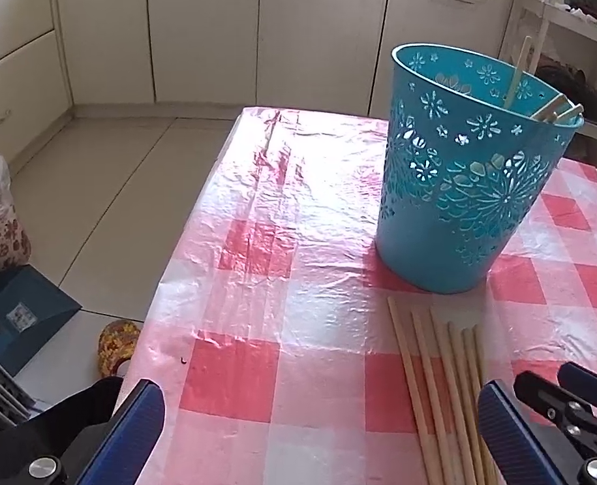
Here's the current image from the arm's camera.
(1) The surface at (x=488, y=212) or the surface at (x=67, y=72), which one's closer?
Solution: The surface at (x=488, y=212).
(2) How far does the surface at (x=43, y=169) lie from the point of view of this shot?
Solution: Around 1145 millimeters.
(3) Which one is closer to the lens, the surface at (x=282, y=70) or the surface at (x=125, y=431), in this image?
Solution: The surface at (x=125, y=431).
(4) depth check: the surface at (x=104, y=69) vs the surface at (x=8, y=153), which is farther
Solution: The surface at (x=104, y=69).
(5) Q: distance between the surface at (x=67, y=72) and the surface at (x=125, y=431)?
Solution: Around 1573 millimeters.
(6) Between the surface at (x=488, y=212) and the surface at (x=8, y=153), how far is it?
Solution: Around 1357 millimeters.
